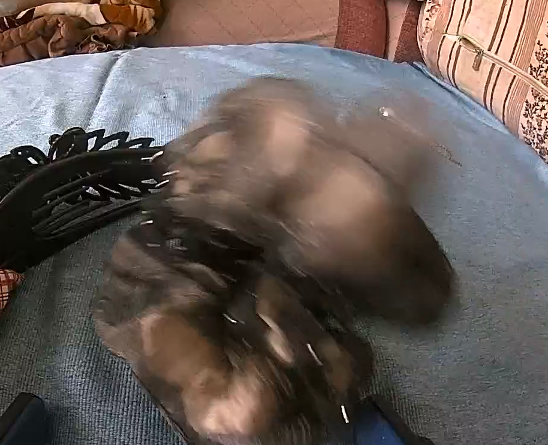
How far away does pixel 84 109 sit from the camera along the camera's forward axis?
251mm

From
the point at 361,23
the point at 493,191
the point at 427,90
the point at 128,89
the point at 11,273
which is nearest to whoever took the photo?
the point at 11,273

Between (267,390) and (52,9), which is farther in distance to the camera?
(52,9)

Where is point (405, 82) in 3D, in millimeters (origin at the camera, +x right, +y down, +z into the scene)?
(169, -179, 422)

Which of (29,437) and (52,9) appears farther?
(52,9)

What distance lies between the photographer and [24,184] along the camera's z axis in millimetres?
121

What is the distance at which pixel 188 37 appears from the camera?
1.443 ft

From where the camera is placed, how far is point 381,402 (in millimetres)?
99

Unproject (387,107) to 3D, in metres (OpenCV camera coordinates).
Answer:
(0.111, -0.113, 0.332)

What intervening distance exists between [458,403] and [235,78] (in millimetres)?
309

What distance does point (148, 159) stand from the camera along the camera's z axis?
0.527 ft

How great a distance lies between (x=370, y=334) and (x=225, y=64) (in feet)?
1.029

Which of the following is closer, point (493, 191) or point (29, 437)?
point (29, 437)

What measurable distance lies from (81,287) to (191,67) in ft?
0.910

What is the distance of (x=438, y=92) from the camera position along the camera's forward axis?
435 mm

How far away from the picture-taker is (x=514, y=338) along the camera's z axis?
153 millimetres

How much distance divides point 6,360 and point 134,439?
5.9 cm

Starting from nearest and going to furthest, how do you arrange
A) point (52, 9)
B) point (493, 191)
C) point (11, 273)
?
point (11, 273), point (493, 191), point (52, 9)

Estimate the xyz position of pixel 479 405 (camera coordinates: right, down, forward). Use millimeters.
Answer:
(90, 69, 122)

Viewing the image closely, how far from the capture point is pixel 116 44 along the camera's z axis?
1.288 feet

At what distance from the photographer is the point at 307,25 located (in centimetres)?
47.8

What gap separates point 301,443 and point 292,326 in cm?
3.1

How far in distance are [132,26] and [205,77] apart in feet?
0.552
